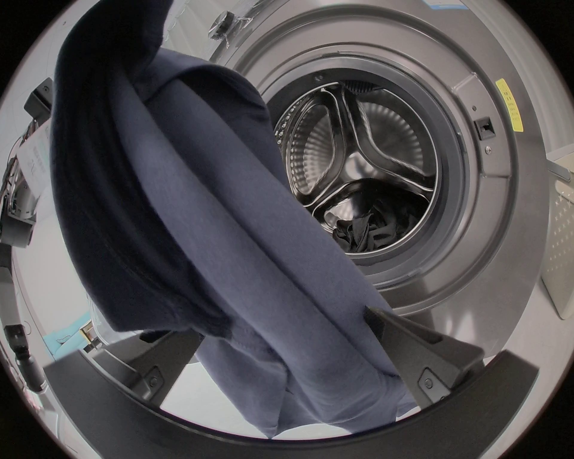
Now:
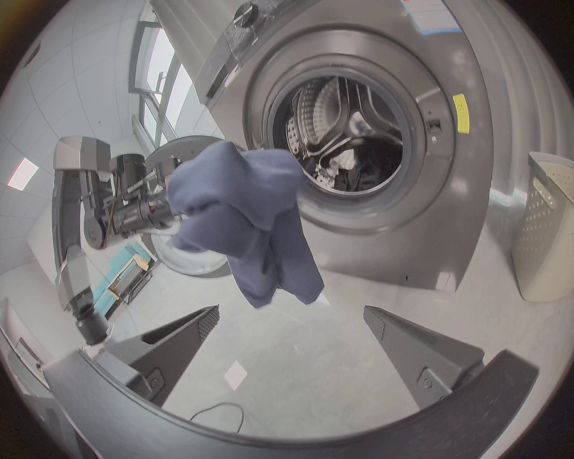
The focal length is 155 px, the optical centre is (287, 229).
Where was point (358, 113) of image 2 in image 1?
[355, 152]
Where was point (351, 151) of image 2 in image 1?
[348, 201]
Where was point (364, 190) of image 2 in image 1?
[379, 248]
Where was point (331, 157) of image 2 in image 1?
[326, 209]
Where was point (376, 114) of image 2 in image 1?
[376, 148]
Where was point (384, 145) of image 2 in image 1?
[388, 188]
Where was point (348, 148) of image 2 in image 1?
[345, 197]
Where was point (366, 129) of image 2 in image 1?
[366, 169]
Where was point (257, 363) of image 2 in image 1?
out of view
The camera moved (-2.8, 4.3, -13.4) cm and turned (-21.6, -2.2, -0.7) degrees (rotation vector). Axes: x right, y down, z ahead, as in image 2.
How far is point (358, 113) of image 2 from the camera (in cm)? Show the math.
In image 1: (355, 152)
Lens distortion: too large to triangulate
Estimated depth ≈ 39.7 cm
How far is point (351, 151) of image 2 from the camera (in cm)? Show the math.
In image 1: (348, 201)
Lens distortion: too large to triangulate
Estimated depth ≈ 51.7 cm
